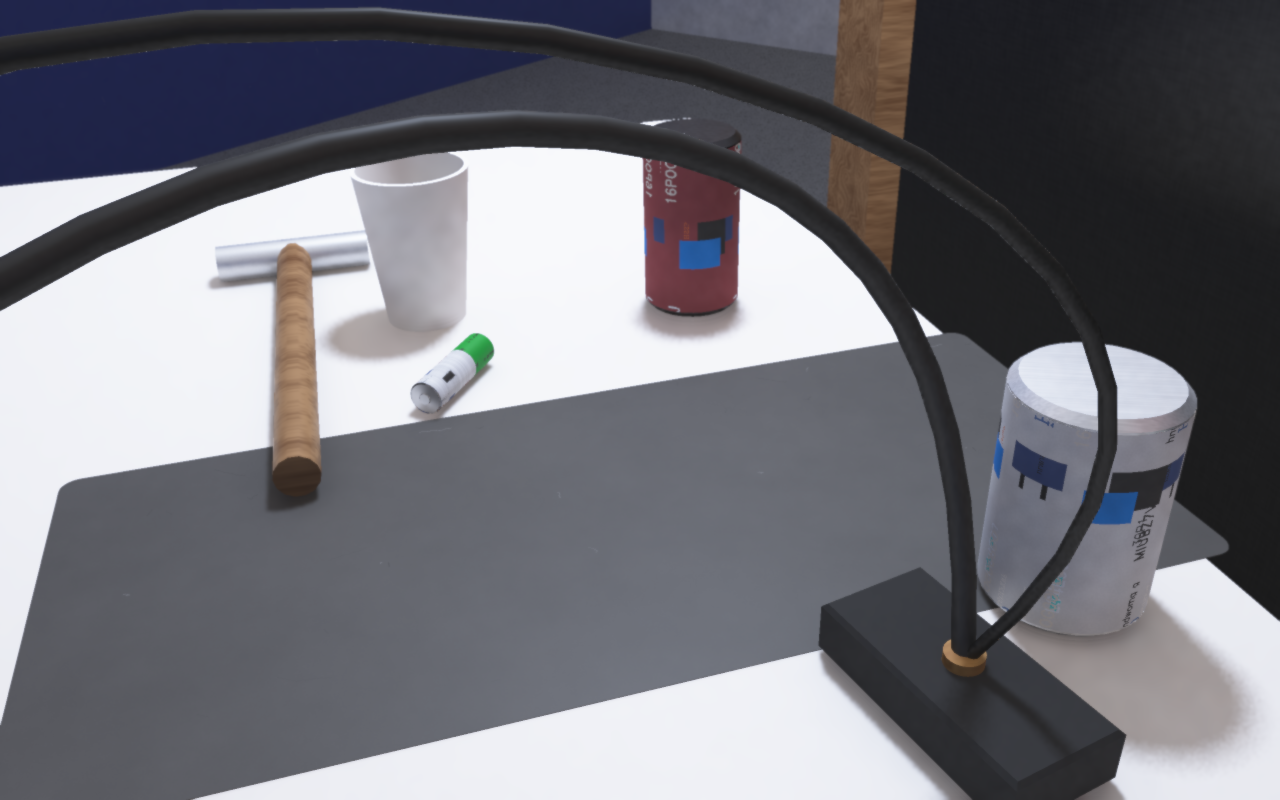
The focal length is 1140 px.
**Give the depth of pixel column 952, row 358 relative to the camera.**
Around 723 mm.

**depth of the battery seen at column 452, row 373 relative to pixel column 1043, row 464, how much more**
Something like 222 mm.

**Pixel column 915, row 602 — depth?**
Approximately 477 mm.

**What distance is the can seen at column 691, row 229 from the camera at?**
750 mm, roughly.

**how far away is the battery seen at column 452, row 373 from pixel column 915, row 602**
324 mm

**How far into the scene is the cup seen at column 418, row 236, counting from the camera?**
733 mm.

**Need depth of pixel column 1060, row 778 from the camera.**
Roughly 404 mm from the viewpoint.

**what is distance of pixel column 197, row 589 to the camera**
It's about 536 mm away.

